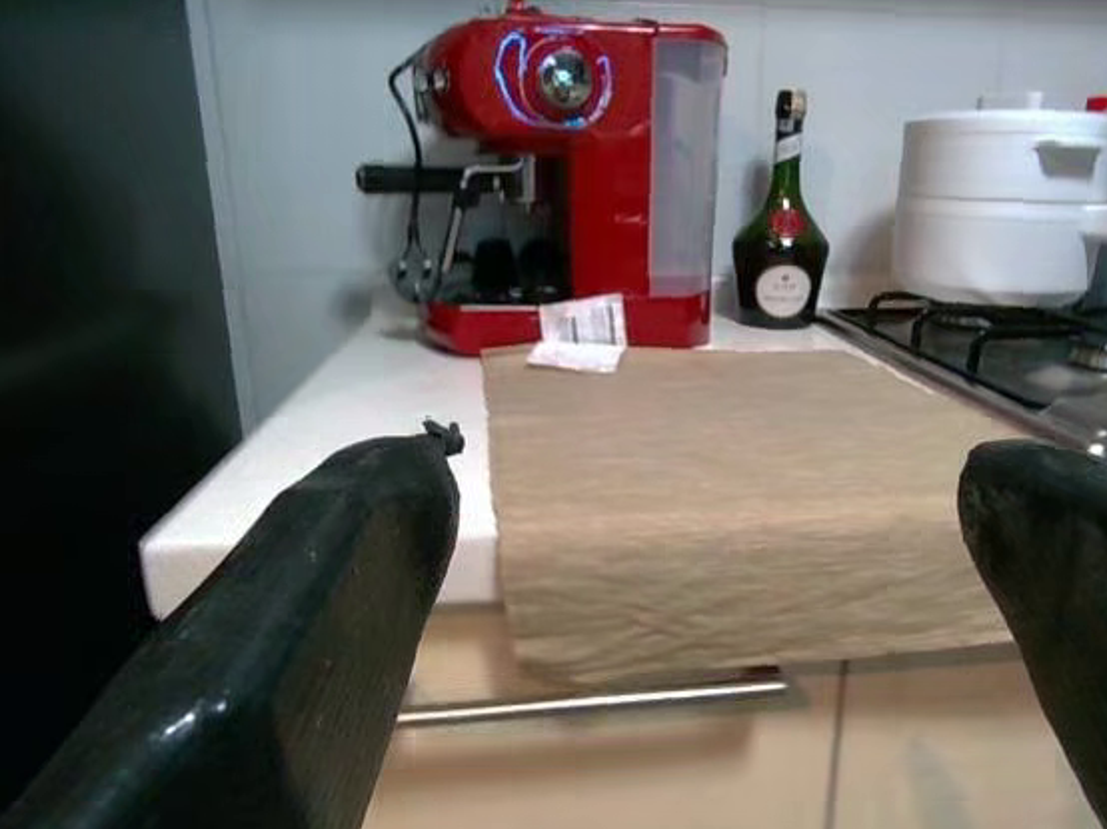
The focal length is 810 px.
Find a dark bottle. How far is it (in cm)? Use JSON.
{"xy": [778, 184], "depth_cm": 82.7}
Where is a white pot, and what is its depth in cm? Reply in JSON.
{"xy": [998, 184], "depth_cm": 70.7}
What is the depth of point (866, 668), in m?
0.440
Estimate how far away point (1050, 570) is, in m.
0.081
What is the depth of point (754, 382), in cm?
61.6
